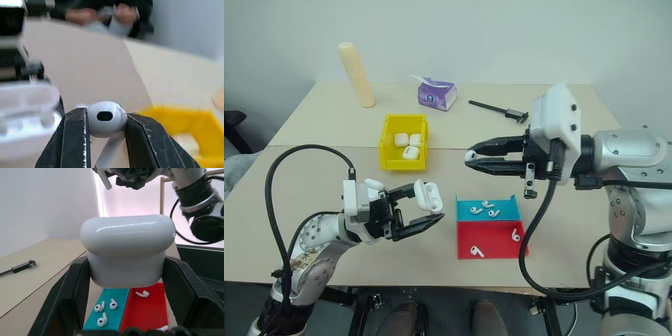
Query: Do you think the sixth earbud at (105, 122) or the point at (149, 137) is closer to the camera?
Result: The point at (149, 137)
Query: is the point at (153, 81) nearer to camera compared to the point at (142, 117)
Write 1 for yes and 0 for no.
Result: 0
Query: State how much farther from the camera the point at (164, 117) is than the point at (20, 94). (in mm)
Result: 278 millimeters
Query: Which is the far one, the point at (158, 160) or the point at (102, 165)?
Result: The point at (102, 165)
